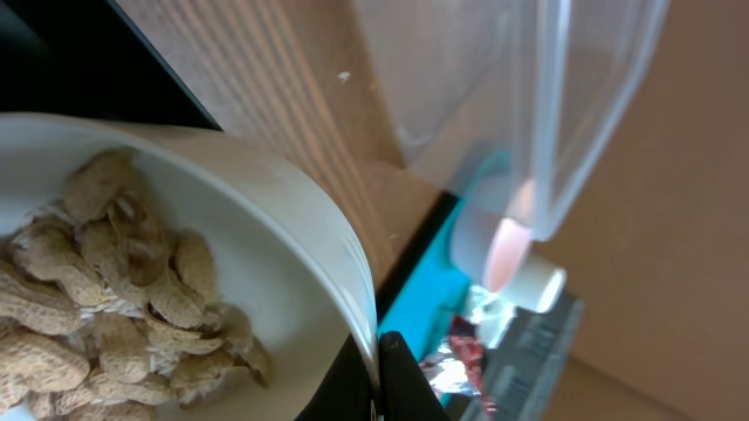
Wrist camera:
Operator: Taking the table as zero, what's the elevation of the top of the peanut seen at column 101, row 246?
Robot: 3.2 centimetres
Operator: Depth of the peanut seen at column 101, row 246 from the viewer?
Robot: 10.5 centimetres
